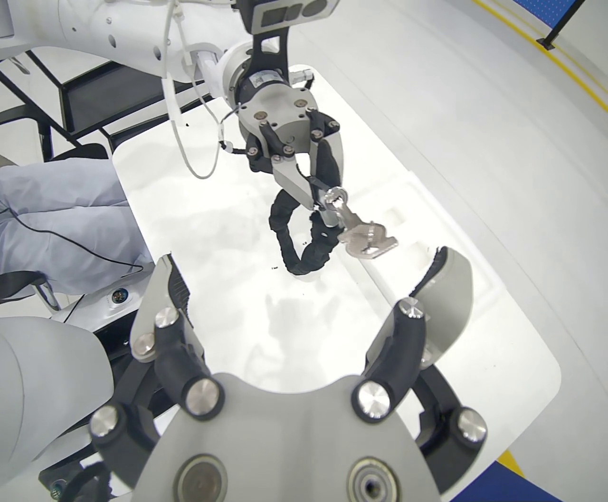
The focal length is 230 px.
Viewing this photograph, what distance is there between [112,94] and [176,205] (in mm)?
790

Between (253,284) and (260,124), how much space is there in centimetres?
32.6

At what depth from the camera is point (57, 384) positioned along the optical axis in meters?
0.28

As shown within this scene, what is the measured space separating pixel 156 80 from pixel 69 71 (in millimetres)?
1265

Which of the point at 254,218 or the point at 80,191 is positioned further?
the point at 80,191

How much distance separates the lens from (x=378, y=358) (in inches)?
2.79

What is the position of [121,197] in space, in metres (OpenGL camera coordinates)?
(-0.491, 0.123, -0.620)

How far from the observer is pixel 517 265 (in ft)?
3.51

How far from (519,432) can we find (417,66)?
194.6 cm

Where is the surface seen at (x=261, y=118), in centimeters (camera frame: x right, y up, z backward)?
(-3.2, 11.1, -20.4)

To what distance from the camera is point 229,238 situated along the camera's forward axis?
1.587 feet

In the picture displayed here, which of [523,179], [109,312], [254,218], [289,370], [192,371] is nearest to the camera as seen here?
[192,371]

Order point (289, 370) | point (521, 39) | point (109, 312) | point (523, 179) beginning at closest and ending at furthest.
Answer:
point (289, 370) → point (109, 312) → point (523, 179) → point (521, 39)

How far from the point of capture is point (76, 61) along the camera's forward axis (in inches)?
57.04

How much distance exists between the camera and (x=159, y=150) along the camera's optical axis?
1.770 ft

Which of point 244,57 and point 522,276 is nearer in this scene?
point 244,57

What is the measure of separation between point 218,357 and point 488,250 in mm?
1309

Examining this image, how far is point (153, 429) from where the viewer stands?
0.226 ft

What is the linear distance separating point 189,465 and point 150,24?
359 millimetres

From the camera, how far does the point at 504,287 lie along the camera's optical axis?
0.44m

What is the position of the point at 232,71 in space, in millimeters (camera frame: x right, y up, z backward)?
(-67, 178, -231)

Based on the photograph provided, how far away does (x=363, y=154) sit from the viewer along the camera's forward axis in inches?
21.65
